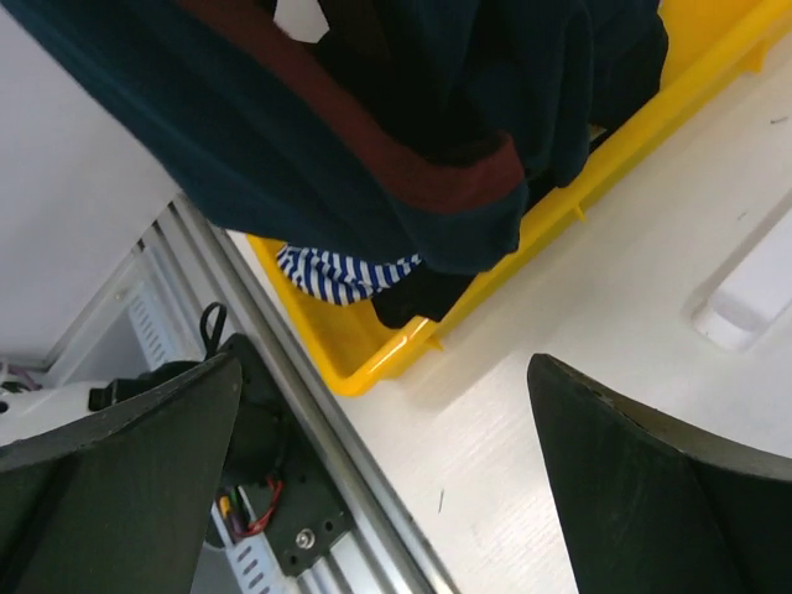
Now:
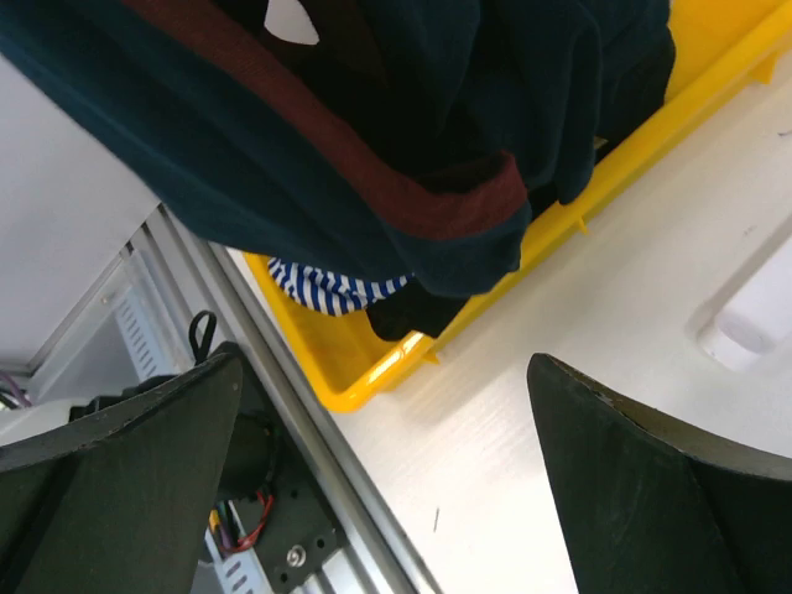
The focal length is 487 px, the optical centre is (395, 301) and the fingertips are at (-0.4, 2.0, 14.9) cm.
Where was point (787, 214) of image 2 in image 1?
[779, 198]
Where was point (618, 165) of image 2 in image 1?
[613, 152]
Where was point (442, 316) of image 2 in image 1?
[445, 299]
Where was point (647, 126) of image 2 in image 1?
[642, 114]
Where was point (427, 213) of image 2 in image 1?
[430, 186]
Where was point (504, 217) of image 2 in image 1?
[502, 193]
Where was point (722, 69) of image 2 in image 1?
[713, 58]
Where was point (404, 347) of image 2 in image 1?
[408, 333]
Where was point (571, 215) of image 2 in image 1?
[568, 202]
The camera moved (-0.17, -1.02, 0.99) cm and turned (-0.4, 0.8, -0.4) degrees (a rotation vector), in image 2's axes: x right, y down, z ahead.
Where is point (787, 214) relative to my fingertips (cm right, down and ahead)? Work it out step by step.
Match in image 1: (779, 198)
Lens distortion: small
Without the rotation = (779, 198) rotated by (0.4, -0.8, 0.4) degrees = (769, 198)
Disparity in x = 769 - 787 = -18 px
Pixels from centre = 769 - 395 = 374 px
Depth = (focal length * move right - pixels from centre * move ahead) / disparity = (487 * (-0.17) - 374 * 0.99) / (-18) = (-82.79 - 370.26) / (-18) = -453.05 / (-18) = 25.2 cm
Right of the camera: about 20.6 cm
Down from the camera: about -4.5 cm
Offset = (right, down, depth) - fingertips = (20.6, -4.5, 25.2) - (-0.4, 2.0, 14.9) = (21.0, -6.5, 10.3) cm
Is that point where the fingertips would close? no
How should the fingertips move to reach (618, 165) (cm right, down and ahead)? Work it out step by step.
Match in image 1: (613, 152)
Lens distortion: small
Without the rotation = (613, 152) rotated by (0.4, -0.8, 0.4) degrees = (606, 151)
Disparity in y = 151 - 165 = -14 px
Pixels from centre = 151 - 301 = -150 px
Depth = (focal length * move down - pixels from centre * move ahead) / disparity = (487 * (-1.02) - (-150) * 0.99) / (-14) = (-496.74 - (-148.5)) / (-14) = -348.24 / (-14) = 24.9 cm
Right of the camera = (x - centre x) * depth / focal length = (618 - 395) * 24.9 / 487 = 11.4 cm
Down from the camera = (y - centre y) * depth / focal length = (165 - 301) * 24.9 / 487 = -7.0 cm
Offset = (right, down, depth) - fingertips = (11.4, -7.0, 24.9) - (-0.4, 2.0, 14.9) = (11.8, -9.0, 10.0) cm
Is that point where the fingertips would close? no
